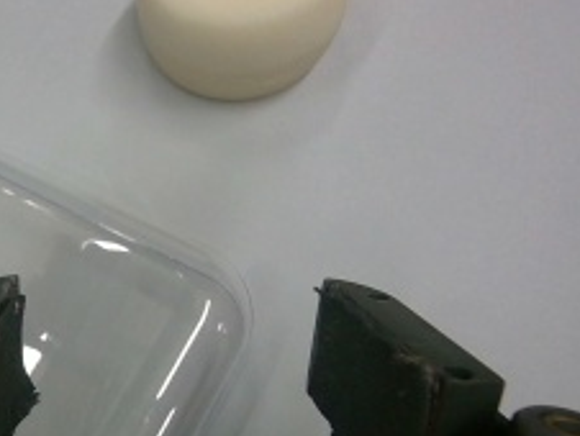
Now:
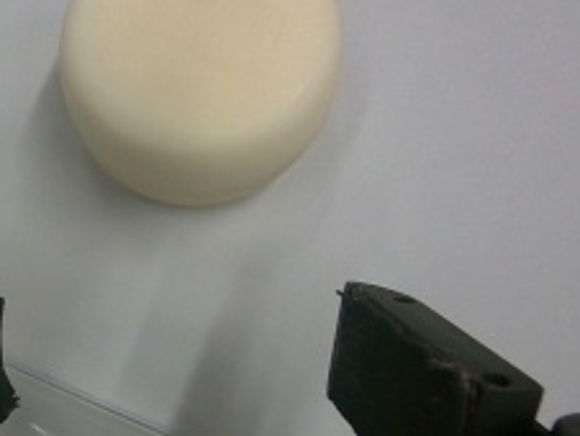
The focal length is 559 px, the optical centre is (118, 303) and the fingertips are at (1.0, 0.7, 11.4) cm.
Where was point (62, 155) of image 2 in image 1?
[131, 60]
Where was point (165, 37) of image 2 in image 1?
out of view
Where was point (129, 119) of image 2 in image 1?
out of view
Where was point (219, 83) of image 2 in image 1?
out of view
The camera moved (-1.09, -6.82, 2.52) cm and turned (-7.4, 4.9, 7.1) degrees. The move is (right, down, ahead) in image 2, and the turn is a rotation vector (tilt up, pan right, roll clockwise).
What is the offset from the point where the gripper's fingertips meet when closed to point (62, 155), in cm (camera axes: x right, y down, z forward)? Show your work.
Match in image 1: (131, 60)
Lens distortion: small
Without the rotation = (131, 60) rotated by (7.4, -4.9, -7.1) degrees = (45, -29)
Parallax in y = -29 - 155 = -184 px
Pixels from centre = -29 - 303 = -332 px
Depth = (focal length * move down - pixels from centre * move ahead) / parallax = (559 * (-6.82) - (-332) * 2.52) / (-184) = (-3812.38 - (-836.64)) / (-184) = -2975.74 / (-184) = 16.2 cm
Right of the camera = (x - centre x) * depth / focal length = (62 - 118) * 16.2 / 559 = -1.6 cm
Down from the camera = (y - centre y) * depth / focal length = (155 - 303) * 16.2 / 559 = -4.3 cm
From the fingertips = (right, down, depth) - fingertips = (-1.6, -4.3, 16.2) - (1.0, 0.7, 11.4) = (-2.6, -5.0, 4.8) cm
Would closing now pinch that exact spot? no
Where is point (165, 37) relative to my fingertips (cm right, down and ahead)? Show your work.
Match in image 1: out of view, so can't triangulate
Estimated depth ≈ 12.2 cm
Right of the camera = (x - centre x) * depth / focal length = (165 - 118) * 12.2 / 559 = 1.0 cm
Down from the camera = (y - centre y) * depth / focal length = (37 - 303) * 12.2 / 559 = -5.8 cm
From the fingertips = (right, down, depth) - fingertips = (1.0, -5.8, 12.2) - (1.0, 0.7, 11.4) = (0.0, -6.5, 0.8) cm
Would closing now pinch that exact spot? no
